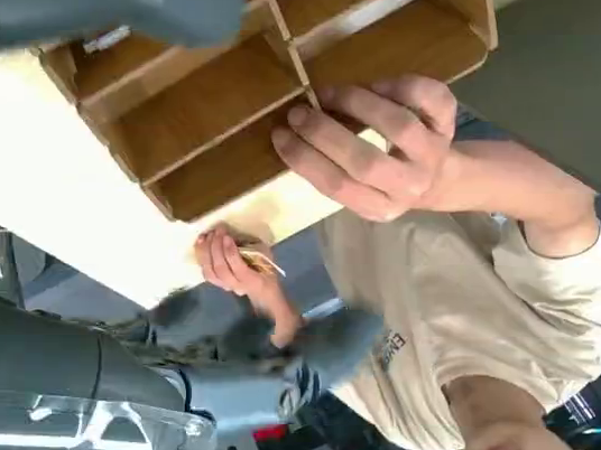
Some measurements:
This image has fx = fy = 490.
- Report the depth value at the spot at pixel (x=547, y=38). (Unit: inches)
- ~15.8 inches
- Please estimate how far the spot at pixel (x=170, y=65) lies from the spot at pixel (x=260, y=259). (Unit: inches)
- ~13.7 inches
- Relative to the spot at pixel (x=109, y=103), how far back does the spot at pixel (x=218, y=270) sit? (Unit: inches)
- ~11.9 inches
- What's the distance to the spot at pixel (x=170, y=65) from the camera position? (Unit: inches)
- ~10.5 inches
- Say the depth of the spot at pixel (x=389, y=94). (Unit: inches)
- ~10.4 inches
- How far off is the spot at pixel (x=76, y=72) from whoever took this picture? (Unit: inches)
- ~8.9 inches
